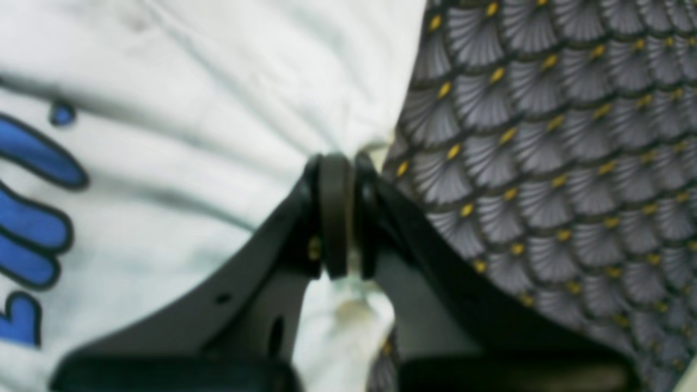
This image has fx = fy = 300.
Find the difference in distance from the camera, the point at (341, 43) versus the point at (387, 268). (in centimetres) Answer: about 2.8 centimeters
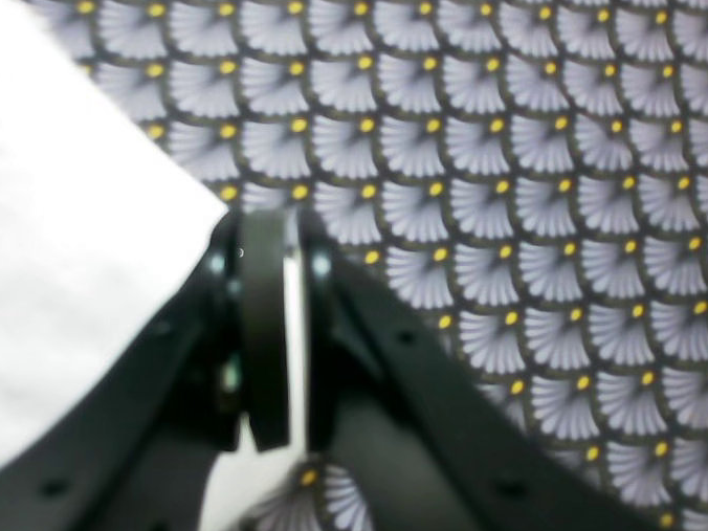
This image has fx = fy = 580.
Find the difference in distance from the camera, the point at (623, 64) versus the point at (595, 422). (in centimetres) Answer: about 3.6 centimeters
